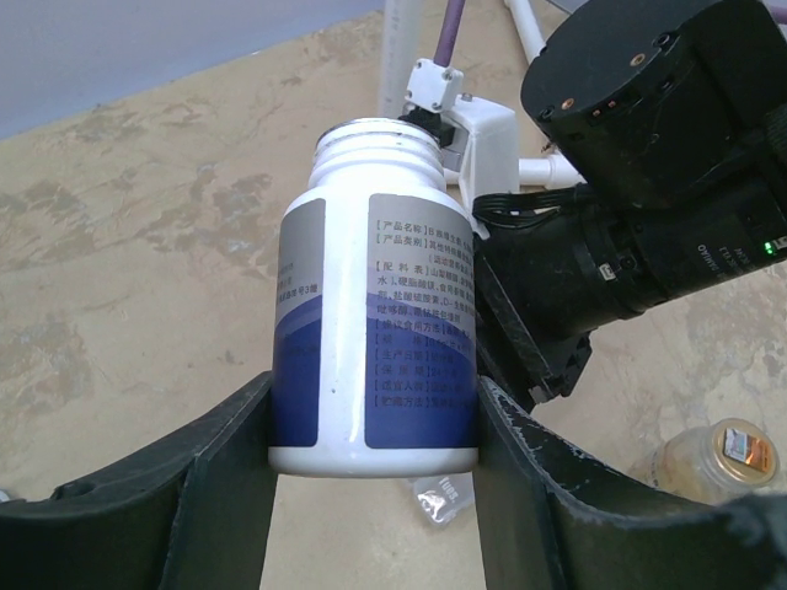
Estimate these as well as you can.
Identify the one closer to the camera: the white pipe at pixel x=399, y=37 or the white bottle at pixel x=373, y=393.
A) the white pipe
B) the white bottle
B
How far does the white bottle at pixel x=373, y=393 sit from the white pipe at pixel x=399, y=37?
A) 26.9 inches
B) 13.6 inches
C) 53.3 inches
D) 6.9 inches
B
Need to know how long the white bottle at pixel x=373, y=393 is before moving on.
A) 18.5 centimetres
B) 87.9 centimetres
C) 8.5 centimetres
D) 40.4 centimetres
C
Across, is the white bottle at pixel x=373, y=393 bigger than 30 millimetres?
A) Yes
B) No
A
